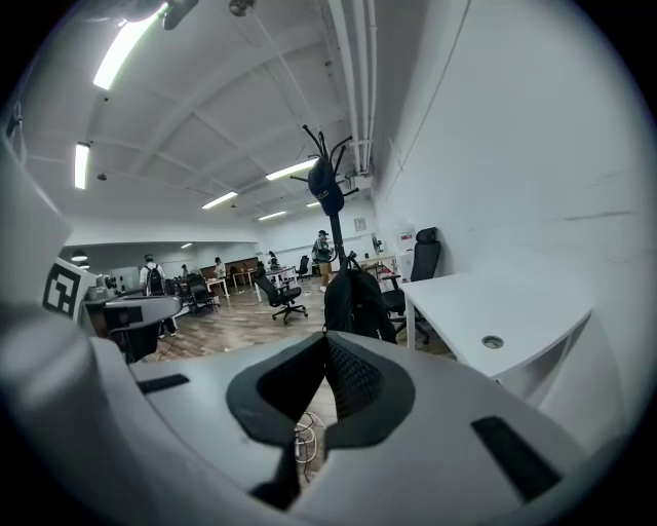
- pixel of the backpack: [353, 303]
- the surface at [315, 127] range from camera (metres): 2.43
